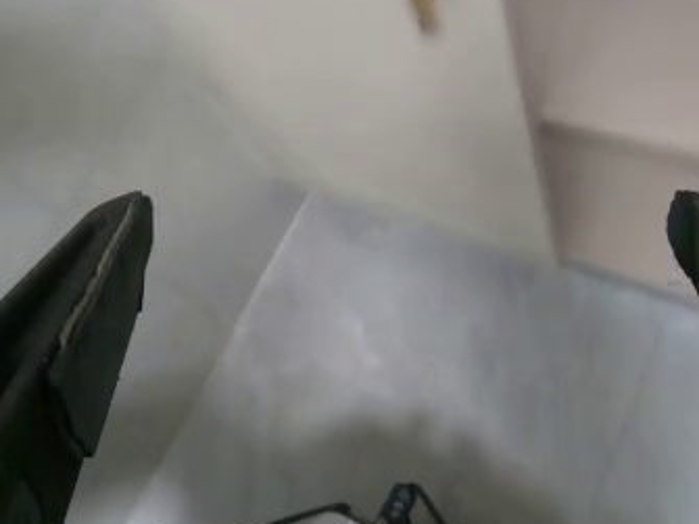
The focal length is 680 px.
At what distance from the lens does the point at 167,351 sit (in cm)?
90.8

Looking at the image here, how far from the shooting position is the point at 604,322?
33.43 inches

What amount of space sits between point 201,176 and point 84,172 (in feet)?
0.52

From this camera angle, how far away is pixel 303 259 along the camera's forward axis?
105.8 cm

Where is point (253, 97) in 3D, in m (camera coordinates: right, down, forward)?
(-0.097, -0.168, 0.686)

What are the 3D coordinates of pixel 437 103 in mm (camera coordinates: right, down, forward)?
(65, -117, 495)

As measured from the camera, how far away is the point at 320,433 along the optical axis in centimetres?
98.2

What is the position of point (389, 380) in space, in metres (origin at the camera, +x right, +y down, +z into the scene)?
(0.057, 0.165, 0.957)

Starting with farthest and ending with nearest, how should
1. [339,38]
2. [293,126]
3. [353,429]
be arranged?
[353,429] → [293,126] → [339,38]

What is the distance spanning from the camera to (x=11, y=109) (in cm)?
60.3

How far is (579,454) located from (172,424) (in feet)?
1.84

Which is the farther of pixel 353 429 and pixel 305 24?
pixel 353 429

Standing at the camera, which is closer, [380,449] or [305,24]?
[305,24]

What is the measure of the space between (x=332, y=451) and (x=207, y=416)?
0.726ft

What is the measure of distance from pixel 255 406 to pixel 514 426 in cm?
39.0

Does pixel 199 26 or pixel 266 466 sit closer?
pixel 199 26

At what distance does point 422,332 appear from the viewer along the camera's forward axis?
952mm

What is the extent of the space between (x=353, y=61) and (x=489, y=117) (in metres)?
0.11

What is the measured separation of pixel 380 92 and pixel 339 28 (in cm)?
7.3

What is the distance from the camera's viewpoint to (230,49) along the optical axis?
1.987 feet

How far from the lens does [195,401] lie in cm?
101.8

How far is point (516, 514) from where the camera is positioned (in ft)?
2.73

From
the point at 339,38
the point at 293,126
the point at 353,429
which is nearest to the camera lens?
the point at 339,38
